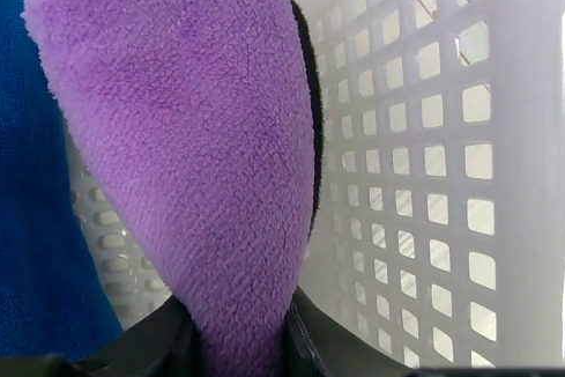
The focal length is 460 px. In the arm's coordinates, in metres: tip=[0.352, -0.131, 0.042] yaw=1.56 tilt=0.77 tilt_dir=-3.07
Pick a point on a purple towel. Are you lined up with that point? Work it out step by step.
Purple towel: at (169, 43)
Where the gripper would land if it went straight down: (241, 281)
Gap right in the picture ≈ -0.009 m
Gap up in the picture ≈ 0.059 m
Picture right, in the arm's axes = (cos(yaw), sin(yaw)) = (cos(1.56), sin(1.56)) = (0.011, 1.000)
Picture up, in the arm's axes = (-sin(yaw), cos(yaw)) = (-1.000, 0.011)
Move = gap right * picture right + gap up * picture up = -0.009 * (0.011, 1.000) + 0.059 * (-1.000, 0.011) = (-0.059, -0.008) m
New position = tip + move = (0.352, -0.131) + (-0.059, -0.008) = (0.293, -0.139) m
Length of the move = sqrt((-0.059)^2 + (-0.008)^2) = 0.060 m
Lined up (within 0.02 m)? 0.060 >= 0.02, so no
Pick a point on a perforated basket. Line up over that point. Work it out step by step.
Perforated basket: at (451, 31)
Where the gripper would land if it went straight down: (241, 281)
Gap right in the picture ≈ 0.047 m
Gap up in the picture ≈ 0.065 m
Picture right, in the arm's axes = (cos(yaw), sin(yaw)) = (cos(1.56), sin(1.56)) = (0.011, 1.000)
Picture up, in the arm's axes = (-sin(yaw), cos(yaw)) = (-1.000, 0.011)
Move = gap right * picture right + gap up * picture up = 0.047 * (0.011, 1.000) + 0.065 * (-1.000, 0.011) = (-0.064, 0.048) m
New position = tip + move = (0.352, -0.131) + (-0.064, 0.048) = (0.288, -0.083) m
Length of the move = sqrt((-0.064)^2 + 0.048^2) = 0.080 m
Lined up before moving (within 0.02 m)? 0.080 >= 0.02, so no
